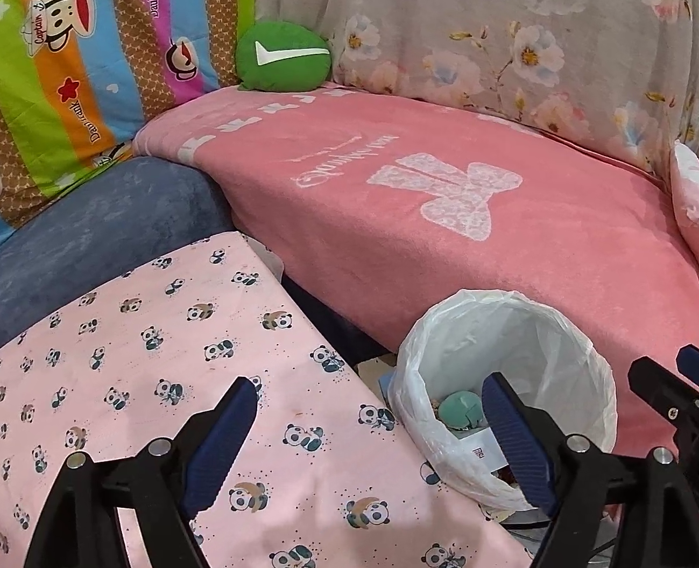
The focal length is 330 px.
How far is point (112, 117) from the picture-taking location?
0.686 m

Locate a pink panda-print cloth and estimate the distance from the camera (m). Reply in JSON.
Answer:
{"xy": [151, 394], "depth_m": 0.296}

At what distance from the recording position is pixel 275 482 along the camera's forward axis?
244mm

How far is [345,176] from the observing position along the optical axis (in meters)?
0.530

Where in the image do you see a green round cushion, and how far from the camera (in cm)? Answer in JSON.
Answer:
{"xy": [283, 58], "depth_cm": 95.5}

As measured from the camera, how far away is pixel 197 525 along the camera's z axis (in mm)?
207

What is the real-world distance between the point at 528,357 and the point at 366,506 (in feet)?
0.997

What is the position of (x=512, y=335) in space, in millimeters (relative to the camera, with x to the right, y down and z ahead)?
(218, 69, 404)

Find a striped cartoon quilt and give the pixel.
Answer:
(43, 71)

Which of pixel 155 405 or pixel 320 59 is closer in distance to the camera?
pixel 155 405

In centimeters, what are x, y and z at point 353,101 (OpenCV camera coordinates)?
(0.7, -56.0, 90.9)

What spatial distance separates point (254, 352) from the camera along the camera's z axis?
0.342 m

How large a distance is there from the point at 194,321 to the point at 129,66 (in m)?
0.837

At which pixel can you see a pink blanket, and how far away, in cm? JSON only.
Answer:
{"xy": [474, 206], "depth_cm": 48.0}

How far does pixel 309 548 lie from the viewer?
0.664 feet

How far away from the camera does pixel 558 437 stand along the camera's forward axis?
7.1 cm

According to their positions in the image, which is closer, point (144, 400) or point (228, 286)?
point (144, 400)

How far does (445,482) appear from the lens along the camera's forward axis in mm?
238

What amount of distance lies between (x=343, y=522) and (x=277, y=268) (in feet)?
1.632

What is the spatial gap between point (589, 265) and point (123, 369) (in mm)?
635

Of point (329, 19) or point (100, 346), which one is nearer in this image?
point (100, 346)
